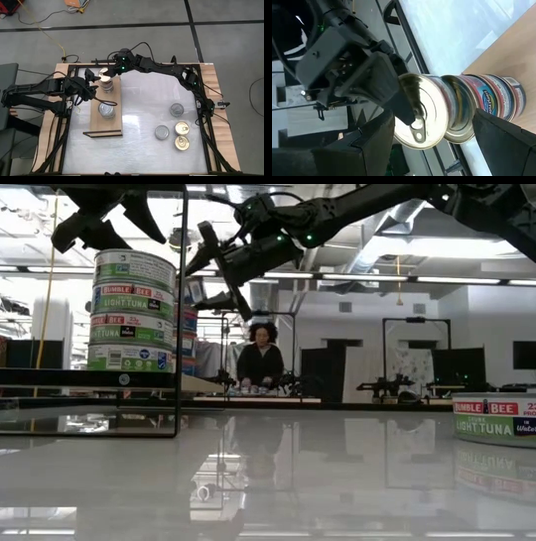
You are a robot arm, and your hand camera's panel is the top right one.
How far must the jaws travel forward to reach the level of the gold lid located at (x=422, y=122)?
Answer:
Around 4.6 cm
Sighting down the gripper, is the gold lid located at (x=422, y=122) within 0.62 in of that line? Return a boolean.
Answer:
False
